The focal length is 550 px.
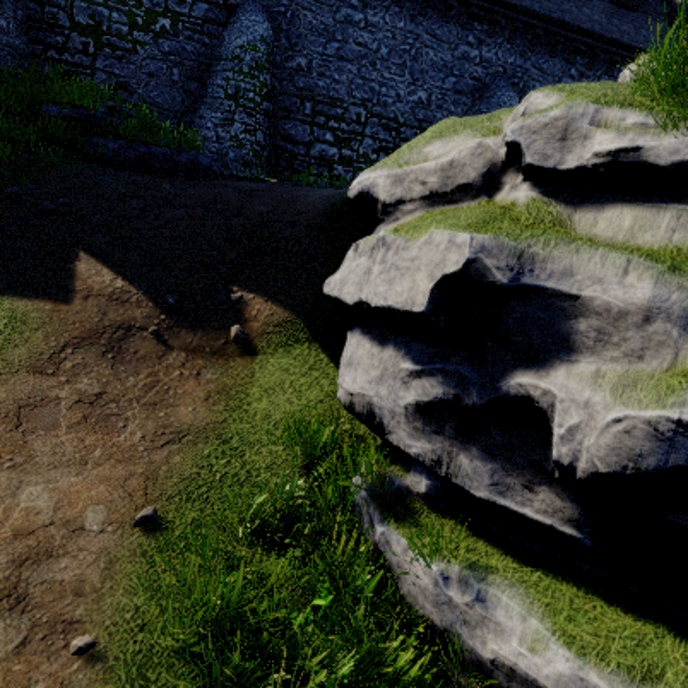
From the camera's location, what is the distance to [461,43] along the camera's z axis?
20997 millimetres

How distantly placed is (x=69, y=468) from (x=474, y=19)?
22.0 meters

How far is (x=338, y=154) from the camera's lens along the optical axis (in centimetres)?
2095

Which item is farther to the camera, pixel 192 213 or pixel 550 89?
pixel 192 213

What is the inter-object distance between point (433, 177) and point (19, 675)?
633 cm

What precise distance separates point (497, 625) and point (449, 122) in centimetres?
568

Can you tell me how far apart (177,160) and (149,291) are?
6437 mm

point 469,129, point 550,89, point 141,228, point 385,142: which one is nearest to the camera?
point 550,89

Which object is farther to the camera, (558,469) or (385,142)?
(385,142)

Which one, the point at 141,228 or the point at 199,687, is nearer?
the point at 199,687

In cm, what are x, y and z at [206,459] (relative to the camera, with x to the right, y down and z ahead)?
(-187, 152, 756)

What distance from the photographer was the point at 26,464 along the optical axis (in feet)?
21.5

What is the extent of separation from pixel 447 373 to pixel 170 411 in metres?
4.43

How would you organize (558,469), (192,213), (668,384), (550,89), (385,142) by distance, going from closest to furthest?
(668,384)
(558,469)
(550,89)
(192,213)
(385,142)

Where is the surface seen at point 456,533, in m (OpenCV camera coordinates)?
(1.20, 2.01, 6.13)

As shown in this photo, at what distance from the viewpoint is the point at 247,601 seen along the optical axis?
228 inches

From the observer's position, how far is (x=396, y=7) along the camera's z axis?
1994 centimetres

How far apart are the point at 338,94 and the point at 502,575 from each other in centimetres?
1899

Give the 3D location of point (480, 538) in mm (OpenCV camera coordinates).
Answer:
(1439, 2027, 6027)

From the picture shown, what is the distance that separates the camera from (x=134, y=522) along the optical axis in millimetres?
6345

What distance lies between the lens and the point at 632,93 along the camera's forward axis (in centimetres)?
510

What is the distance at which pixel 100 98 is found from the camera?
48.4 feet

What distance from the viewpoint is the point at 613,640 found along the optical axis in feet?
16.2
